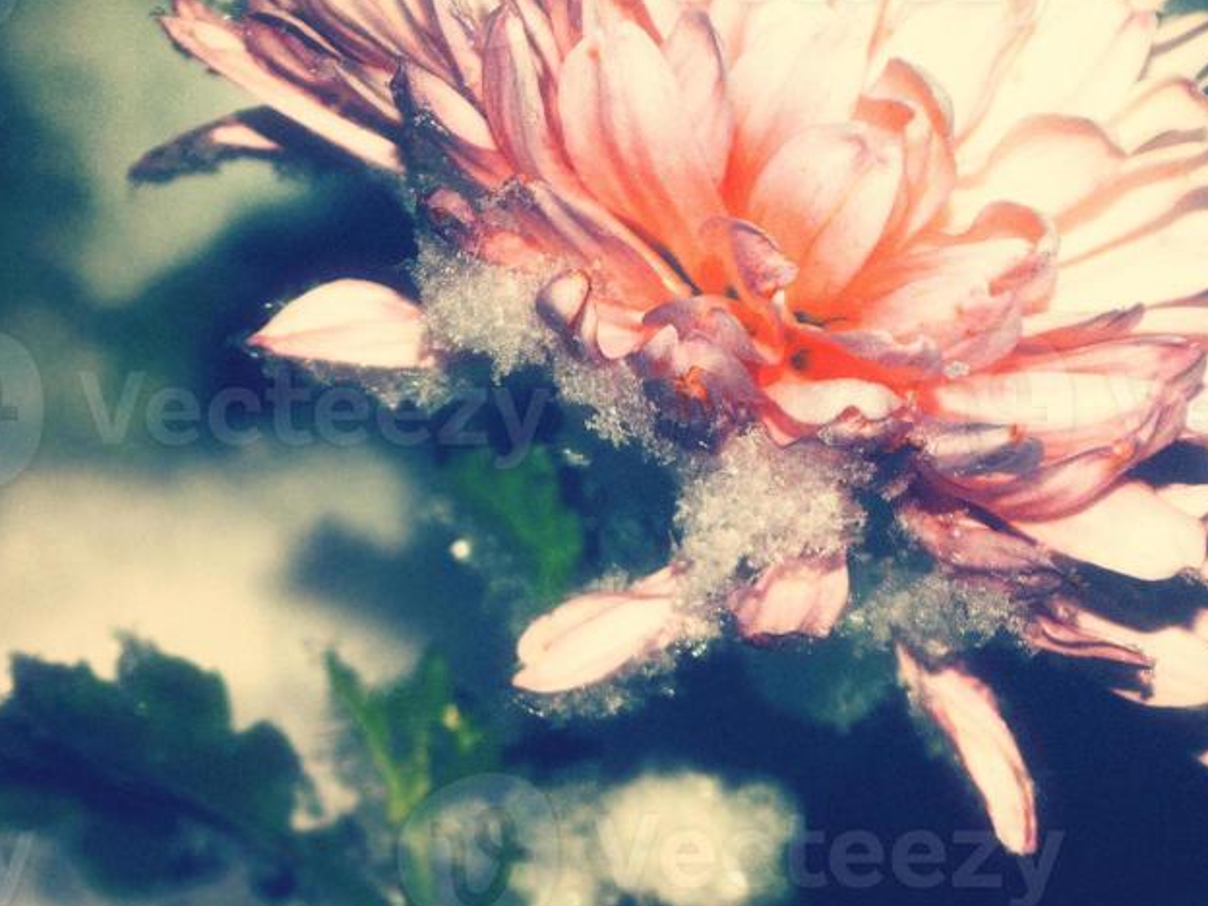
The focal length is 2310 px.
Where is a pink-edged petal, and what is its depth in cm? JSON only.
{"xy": [976, 746], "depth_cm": 10.6}
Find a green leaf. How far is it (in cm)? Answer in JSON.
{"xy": [134, 785], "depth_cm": 11.0}
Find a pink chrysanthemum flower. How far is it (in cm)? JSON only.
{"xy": [837, 225], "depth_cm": 9.8}
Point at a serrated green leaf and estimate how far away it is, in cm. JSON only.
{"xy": [413, 734], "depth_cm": 11.0}
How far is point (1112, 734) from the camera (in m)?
0.11
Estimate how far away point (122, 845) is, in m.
0.11
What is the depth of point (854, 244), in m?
0.10
